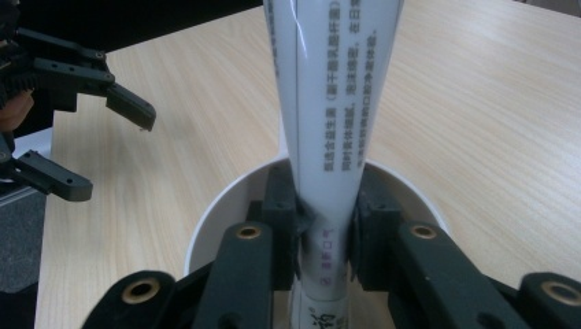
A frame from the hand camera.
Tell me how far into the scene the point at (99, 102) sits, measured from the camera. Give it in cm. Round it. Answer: About 34cm.
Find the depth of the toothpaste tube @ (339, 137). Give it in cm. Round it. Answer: About 6cm.
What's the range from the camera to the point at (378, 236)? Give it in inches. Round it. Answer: About 3in.
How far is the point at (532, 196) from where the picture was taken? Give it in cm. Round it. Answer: About 20cm.
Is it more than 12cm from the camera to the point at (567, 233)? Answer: Yes.
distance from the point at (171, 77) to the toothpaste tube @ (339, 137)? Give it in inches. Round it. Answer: About 14in.
